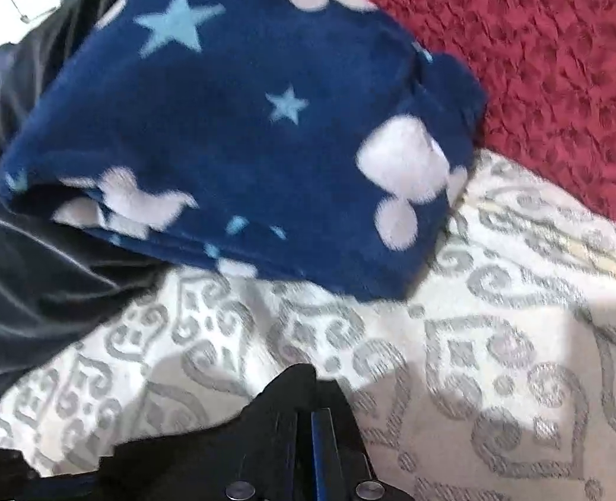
camera depth of pixel (548, 488) = 10.6cm
point-to-point distance the folded navy fleece @ (232, 145)–the dark grey velvety cover @ (6, 277) = 22.8cm
farther of pixel (526, 362) and the folded navy fleece @ (232, 145) = The folded navy fleece @ (232, 145)
far object the dark grey velvety cover @ (6, 277) vs pixel (249, 475) = The dark grey velvety cover @ (6, 277)
